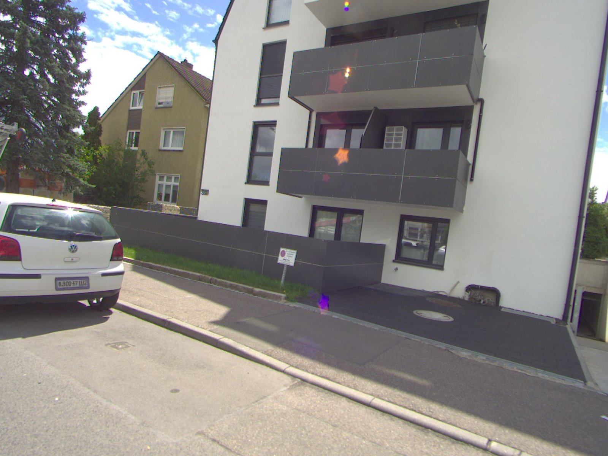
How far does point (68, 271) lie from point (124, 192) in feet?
68.5

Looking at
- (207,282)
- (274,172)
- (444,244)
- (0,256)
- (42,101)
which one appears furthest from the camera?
(42,101)

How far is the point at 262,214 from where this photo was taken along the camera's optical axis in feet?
45.8

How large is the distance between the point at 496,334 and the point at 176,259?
7.57 metres

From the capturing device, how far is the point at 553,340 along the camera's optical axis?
6.45m

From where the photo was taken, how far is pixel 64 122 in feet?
55.8

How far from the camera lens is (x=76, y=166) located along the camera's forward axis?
18.1 metres

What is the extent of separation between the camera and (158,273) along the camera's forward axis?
8.47 metres

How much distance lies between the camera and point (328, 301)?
7393mm

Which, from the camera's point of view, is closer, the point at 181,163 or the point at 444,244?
the point at 444,244

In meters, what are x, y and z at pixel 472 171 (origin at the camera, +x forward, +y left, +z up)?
(9.95, -4.53, 1.47)

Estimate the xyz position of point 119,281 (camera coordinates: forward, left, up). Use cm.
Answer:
(521, 252, -71)

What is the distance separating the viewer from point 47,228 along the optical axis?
5535 mm

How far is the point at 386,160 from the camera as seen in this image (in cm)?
968

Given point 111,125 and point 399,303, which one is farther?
point 111,125

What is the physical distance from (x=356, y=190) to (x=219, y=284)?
4421 millimetres

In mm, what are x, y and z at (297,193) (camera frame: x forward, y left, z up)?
(11101, 171, 978)

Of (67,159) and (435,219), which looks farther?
(67,159)

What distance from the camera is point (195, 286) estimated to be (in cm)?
746

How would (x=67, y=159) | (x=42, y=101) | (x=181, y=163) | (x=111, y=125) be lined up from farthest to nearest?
(x=111, y=125) → (x=181, y=163) → (x=67, y=159) → (x=42, y=101)

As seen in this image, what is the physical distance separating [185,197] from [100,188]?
15.5 feet

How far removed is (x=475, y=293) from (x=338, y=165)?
4.96 meters

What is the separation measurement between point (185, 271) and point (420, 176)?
19.6ft
